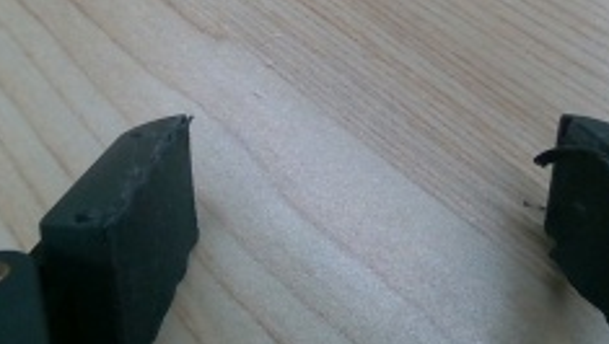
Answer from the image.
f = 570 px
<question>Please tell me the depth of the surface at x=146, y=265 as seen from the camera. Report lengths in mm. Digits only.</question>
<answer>75</answer>
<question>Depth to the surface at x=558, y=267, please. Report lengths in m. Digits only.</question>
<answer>0.102</answer>
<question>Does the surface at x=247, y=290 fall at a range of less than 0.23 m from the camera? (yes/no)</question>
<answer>Yes.</answer>
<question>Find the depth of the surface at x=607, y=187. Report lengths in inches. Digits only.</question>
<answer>2.9</answer>
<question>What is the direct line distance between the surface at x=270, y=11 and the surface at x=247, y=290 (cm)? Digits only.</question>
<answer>6.5</answer>
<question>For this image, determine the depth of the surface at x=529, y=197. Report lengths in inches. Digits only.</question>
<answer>4.3</answer>
